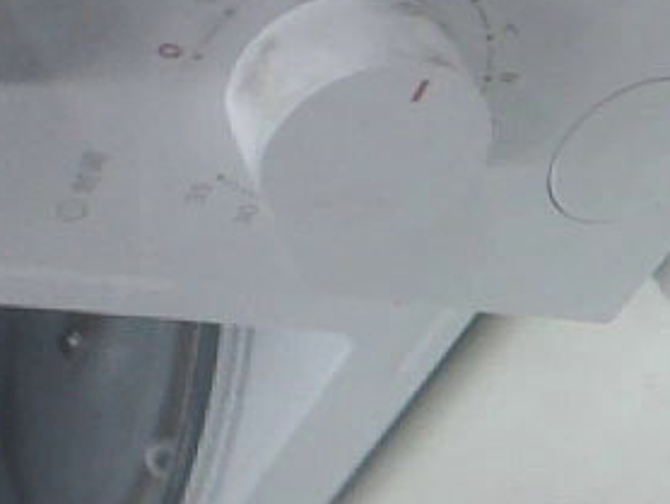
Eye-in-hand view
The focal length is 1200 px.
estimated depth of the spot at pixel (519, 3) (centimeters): 18.5
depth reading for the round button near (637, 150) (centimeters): 21.8
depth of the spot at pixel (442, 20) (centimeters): 18.2
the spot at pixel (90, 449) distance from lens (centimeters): 44.7
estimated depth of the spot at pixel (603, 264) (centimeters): 24.2
